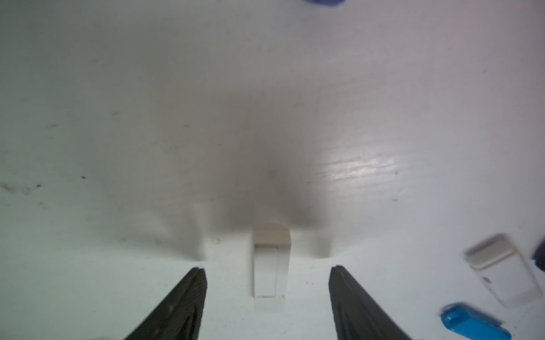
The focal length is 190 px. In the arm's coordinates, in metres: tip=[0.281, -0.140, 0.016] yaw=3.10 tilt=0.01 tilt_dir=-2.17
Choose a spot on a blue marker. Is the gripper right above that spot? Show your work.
Blue marker: pixel (462, 320)
Going straight down, the gripper lands at: (270, 268)
Gap right in the image ≈ 0.121 m
Gap up in the image ≈ -0.047 m
Image right, in the arm's axes = (cos(yaw), sin(yaw)) = (cos(3.10), sin(3.10)) = (-0.999, 0.042)
Image up, in the arm's axes = (-sin(yaw), cos(yaw)) = (-0.042, -0.999)
Move = gap right × image right + gap up × image up = 0.121 × (-0.999, 0.042) + (-0.047) × (-0.042, -0.999) = (-0.119, 0.052) m
New position = tip + move = (0.281, -0.140) + (-0.119, 0.052) = (0.162, -0.088) m
Length of the move = √((-0.119)² + 0.052²) = 0.130 m
Lined up (within 0.02 m)? 0.130 ≥ 0.02, so no
